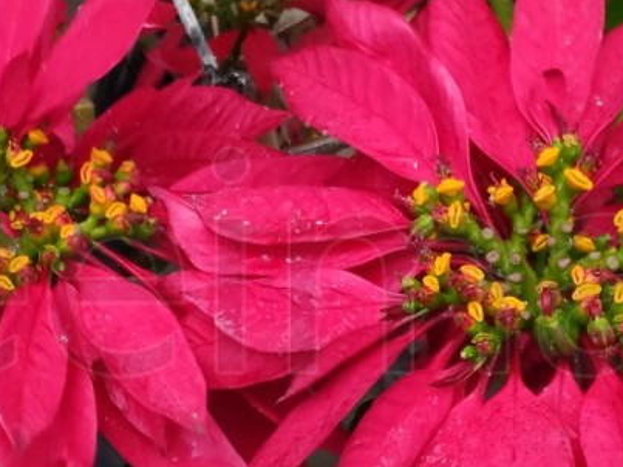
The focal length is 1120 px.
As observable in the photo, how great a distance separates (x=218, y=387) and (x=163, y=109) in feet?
0.31

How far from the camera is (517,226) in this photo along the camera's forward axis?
299 millimetres

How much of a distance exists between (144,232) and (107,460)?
0.40 metres

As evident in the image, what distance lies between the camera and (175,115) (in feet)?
1.08

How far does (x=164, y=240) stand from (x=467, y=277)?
9 cm

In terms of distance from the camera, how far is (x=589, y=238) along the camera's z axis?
0.97ft

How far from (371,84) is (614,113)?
65 millimetres

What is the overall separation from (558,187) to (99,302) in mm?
123

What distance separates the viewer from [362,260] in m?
0.28

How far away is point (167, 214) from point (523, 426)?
3.9 inches

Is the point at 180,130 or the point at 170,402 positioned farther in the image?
the point at 180,130

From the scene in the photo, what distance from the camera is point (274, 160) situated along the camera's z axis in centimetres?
31

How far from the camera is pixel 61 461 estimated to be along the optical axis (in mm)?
272

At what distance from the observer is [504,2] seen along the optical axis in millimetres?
365

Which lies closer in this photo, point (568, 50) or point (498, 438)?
point (498, 438)

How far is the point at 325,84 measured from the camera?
30cm

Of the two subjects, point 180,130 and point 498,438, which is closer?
point 498,438

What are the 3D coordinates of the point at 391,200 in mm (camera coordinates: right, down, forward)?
(22, -9, 304)

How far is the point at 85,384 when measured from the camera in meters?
0.27

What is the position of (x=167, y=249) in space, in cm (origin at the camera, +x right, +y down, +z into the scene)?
(-4, 0, 32)

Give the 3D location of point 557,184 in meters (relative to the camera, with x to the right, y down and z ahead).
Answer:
(0.06, -0.01, 0.30)
